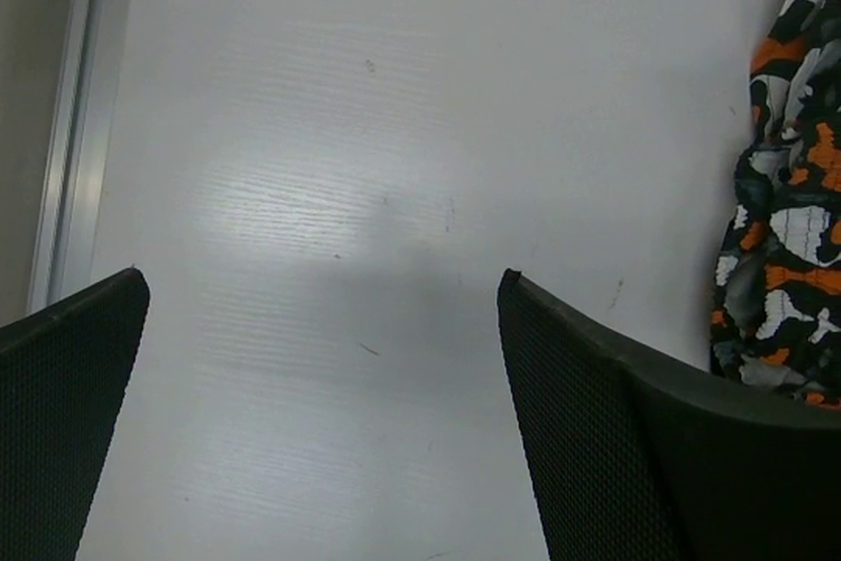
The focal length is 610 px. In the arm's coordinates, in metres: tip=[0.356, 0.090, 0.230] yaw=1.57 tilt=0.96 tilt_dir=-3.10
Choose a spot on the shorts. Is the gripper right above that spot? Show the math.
Shorts: pixel (788, 194)
Going straight down, the gripper lands at: (354, 269)
Gap right in the picture ≈ 0.226 m
Gap up in the picture ≈ 0.041 m
Picture right, in the arm's axes = (cos(yaw), sin(yaw)) = (cos(1.57), sin(1.57)) = (0.001, 1.000)
Picture up, in the arm's axes = (-sin(yaw), cos(yaw)) = (-1.000, 0.001)
Move = gap right * picture right + gap up * picture up = 0.226 * (0.001, 1.000) + 0.041 * (-1.000, 0.001) = (-0.041, 0.226) m
New position = tip + move = (0.356, 0.090) + (-0.041, 0.226) = (0.315, 0.316) m
Length of the move = sqrt((-0.041)^2 + 0.226^2) = 0.230 m
Lined up (within 0.02 m)? 0.230 >= 0.02, so no
